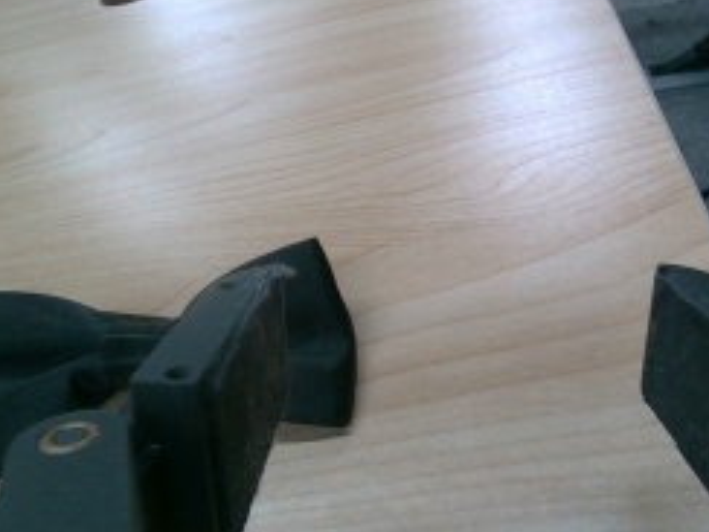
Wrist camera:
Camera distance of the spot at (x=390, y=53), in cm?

Maybe 26.0 centimeters.

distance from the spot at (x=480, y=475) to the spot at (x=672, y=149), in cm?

Best guess: 11.4 centimeters.

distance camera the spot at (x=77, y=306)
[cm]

Its depth is about 16.1 centimeters.

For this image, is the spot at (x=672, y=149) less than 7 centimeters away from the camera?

No.

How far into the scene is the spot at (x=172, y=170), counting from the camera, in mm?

Estimated at 244 millimeters.

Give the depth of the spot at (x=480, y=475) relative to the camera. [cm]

About 13.1 centimeters from the camera.

